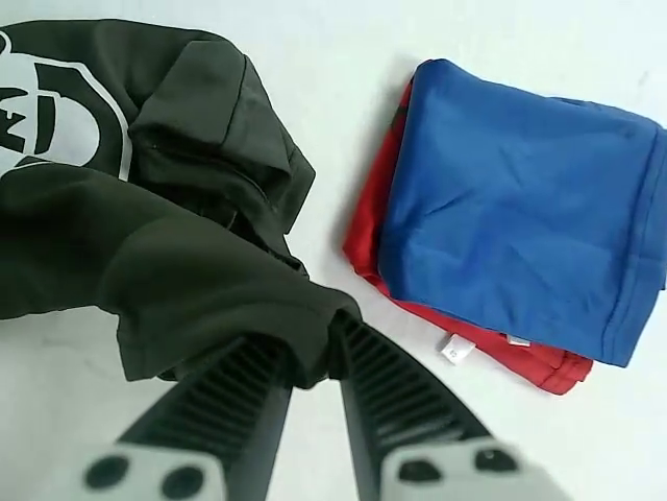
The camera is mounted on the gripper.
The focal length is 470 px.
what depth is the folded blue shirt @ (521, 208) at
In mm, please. The depth is 256 mm.
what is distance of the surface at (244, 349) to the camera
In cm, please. It's roughly 11.0 cm from the lens.
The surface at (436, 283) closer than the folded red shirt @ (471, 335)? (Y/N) Y
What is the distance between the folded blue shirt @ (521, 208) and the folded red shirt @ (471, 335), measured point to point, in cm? Around 7.8 cm, point to point.
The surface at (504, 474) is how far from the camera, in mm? 72 mm or so.
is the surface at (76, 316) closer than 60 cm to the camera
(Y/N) Y
